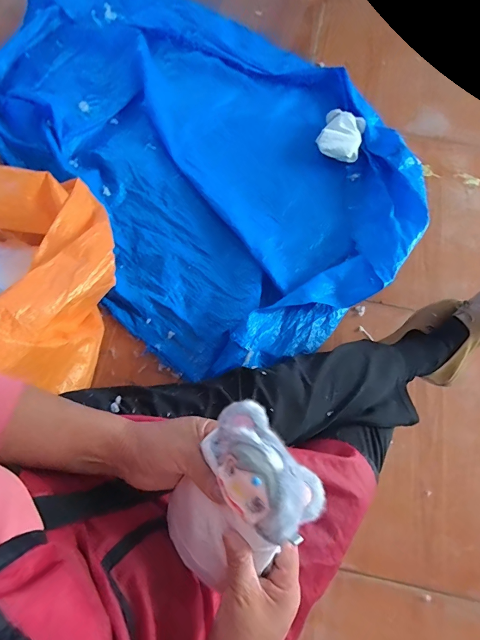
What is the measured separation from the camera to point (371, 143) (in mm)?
1064

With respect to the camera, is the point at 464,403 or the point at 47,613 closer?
the point at 47,613

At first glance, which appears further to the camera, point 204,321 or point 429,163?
point 429,163

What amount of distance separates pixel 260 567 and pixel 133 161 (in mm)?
1039

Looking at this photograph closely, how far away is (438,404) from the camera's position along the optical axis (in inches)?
33.13

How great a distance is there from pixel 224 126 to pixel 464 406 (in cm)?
101.6

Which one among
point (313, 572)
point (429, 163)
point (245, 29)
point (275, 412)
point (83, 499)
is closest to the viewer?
point (83, 499)

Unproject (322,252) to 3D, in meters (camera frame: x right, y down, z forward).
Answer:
(0.220, -0.180, 0.960)

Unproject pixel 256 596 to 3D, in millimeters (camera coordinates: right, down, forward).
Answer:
(13, 234, 300)

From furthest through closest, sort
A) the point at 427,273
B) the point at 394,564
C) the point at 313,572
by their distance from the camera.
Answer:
the point at 427,273
the point at 394,564
the point at 313,572

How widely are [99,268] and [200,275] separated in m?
0.320

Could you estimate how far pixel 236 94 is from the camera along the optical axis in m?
1.140

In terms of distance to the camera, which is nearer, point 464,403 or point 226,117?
point 464,403

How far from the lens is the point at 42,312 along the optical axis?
548 millimetres

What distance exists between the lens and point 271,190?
3.368 ft

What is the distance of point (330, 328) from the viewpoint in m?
0.858

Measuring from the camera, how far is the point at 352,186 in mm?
1036

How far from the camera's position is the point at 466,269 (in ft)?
3.131

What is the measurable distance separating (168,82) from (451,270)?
1.004m

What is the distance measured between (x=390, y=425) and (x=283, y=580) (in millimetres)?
369

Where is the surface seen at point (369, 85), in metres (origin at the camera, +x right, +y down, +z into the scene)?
(0.434, -0.789, 1.207)

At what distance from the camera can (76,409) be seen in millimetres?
335

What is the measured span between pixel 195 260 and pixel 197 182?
0.252 m
